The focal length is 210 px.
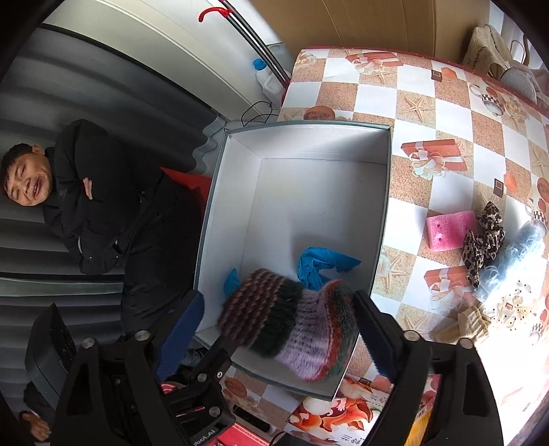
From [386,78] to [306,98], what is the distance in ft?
0.48

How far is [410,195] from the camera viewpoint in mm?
231

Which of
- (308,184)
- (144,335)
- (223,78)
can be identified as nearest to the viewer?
(144,335)

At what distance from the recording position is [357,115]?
26.6cm

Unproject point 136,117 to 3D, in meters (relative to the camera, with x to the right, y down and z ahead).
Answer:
(-0.628, -0.519, 0.684)

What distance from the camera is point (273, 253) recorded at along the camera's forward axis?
1.015 ft

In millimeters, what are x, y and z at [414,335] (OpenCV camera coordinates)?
(57, 42, 67)

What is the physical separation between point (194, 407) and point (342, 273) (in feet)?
0.74

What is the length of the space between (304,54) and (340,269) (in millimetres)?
404

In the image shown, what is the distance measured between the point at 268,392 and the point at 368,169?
386 millimetres

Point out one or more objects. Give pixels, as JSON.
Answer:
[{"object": "knitted hat", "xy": [292, 323]}]

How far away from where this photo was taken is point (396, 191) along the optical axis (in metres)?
0.24

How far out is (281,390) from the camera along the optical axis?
0.930 feet

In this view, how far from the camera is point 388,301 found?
234mm

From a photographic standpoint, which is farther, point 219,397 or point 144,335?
point 219,397

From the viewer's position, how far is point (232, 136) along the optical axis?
0.26m

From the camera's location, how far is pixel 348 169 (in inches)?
10.55

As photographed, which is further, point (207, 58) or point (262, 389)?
point (207, 58)
